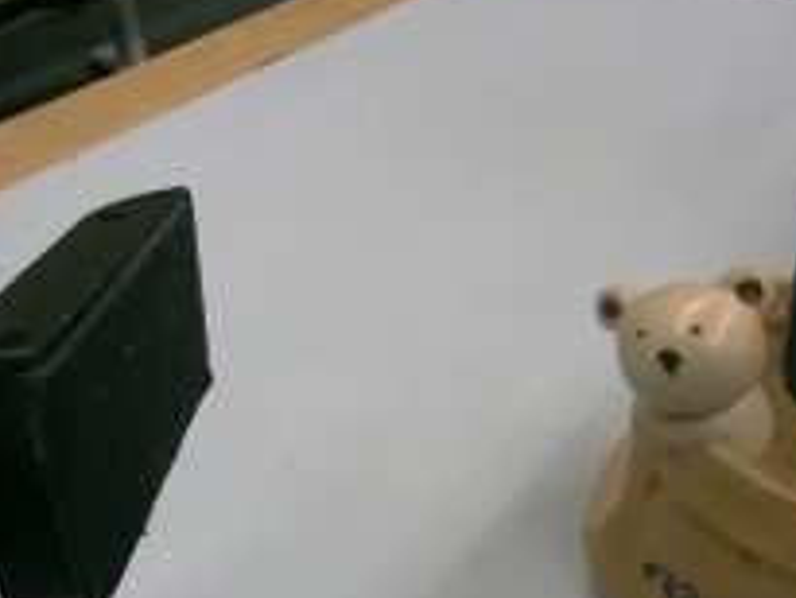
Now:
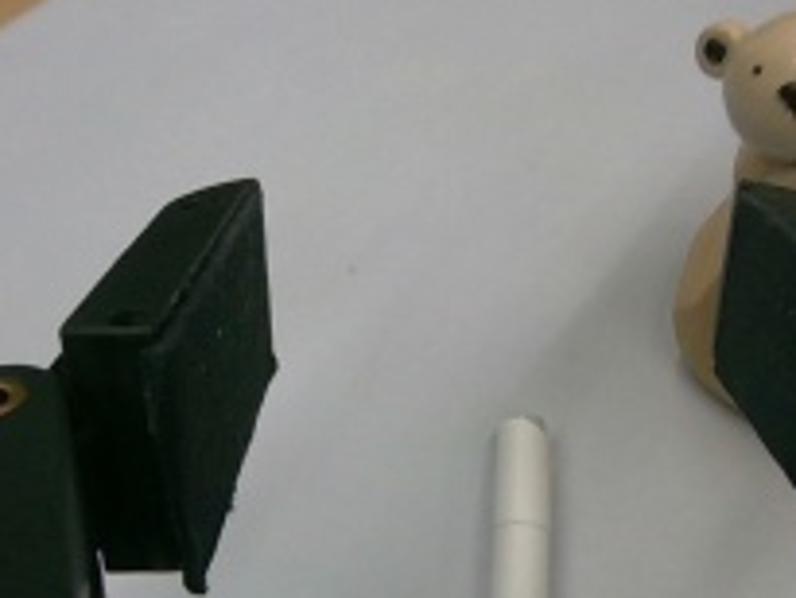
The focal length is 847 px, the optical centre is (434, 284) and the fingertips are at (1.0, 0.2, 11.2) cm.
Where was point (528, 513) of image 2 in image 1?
out of view
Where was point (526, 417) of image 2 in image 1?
out of view
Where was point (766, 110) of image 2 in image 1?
[650, 368]
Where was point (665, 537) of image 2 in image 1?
out of view
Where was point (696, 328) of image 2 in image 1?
[605, 550]
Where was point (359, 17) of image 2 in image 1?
[318, 220]
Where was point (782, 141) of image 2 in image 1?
[666, 396]
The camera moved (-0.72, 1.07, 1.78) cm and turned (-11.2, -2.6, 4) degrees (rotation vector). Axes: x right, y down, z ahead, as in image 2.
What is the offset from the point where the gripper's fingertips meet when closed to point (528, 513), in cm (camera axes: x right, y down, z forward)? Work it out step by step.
Match in image 1: out of view, so can't triangulate
Estimated depth: about 19.2 cm
Right of the camera = (x - centre x) * depth / focal length = (528 - 434) * 19.2 / 847 = 2.1 cm
Down from the camera = (y - centre y) * depth / focal length = (513 - 284) * 19.2 / 847 = 5.2 cm
From the fingertips = (right, down, depth) - fingertips = (2.1, 5.2, 19.2) - (1.0, 0.2, 11.2) = (1.1, 5.0, 8.0) cm
Would closing now pinch that exact spot? no
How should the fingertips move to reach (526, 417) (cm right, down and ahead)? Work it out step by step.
Match in image 1: out of view, so can't triangulate
Estimated depth: about 20.6 cm
Right of the camera = (x - centre x) * depth / focal length = (526 - 434) * 20.6 / 847 = 2.2 cm
Down from the camera = (y - centre y) * depth / focal length = (417 - 284) * 20.6 / 847 = 3.2 cm
From the fingertips = (right, down, depth) - fingertips = (2.2, 3.2, 20.6) - (1.0, 0.2, 11.2) = (1.2, 3.0, 9.4) cm
Would closing now pinch that exact spot? no
